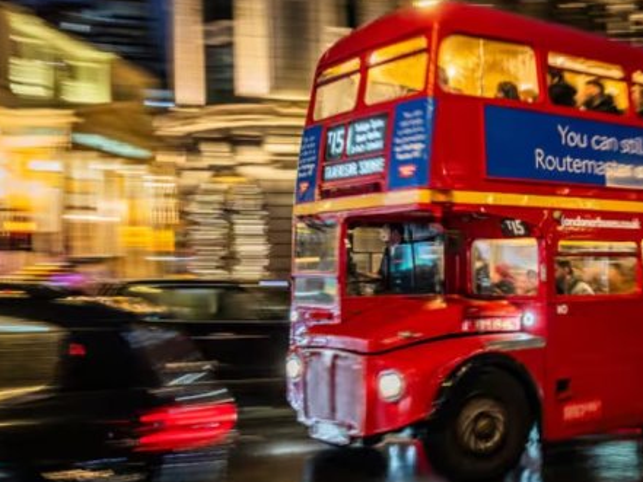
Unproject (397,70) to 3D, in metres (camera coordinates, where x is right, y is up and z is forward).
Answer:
(0.71, 1.59, 8.30)

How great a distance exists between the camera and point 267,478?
819cm

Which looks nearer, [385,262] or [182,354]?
[182,354]

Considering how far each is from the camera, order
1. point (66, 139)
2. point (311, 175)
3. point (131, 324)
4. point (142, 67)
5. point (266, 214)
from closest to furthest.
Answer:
point (131, 324), point (311, 175), point (266, 214), point (66, 139), point (142, 67)

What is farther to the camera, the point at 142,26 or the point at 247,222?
the point at 142,26

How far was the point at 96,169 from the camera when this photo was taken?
43.7 metres

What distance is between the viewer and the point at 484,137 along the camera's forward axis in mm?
8044

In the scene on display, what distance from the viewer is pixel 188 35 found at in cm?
2745

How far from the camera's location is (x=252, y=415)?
1152cm

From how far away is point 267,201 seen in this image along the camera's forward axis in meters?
26.9

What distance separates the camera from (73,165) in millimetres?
42047

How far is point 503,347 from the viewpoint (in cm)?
803

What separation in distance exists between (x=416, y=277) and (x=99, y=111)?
3744 centimetres

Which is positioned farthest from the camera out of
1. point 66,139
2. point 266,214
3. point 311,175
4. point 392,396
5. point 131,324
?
point 66,139

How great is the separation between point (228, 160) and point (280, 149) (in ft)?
5.60

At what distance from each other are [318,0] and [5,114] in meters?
18.7

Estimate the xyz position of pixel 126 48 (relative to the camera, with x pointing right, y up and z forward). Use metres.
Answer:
(-11.50, 11.43, 54.36)

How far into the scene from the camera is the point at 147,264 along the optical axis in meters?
43.3

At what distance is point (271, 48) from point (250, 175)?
379 centimetres

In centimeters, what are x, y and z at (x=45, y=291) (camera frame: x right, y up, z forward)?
(-148, -27, 501)

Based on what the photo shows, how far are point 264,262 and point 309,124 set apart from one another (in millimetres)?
17622

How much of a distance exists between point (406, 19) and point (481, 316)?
2858mm

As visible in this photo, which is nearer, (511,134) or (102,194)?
(511,134)
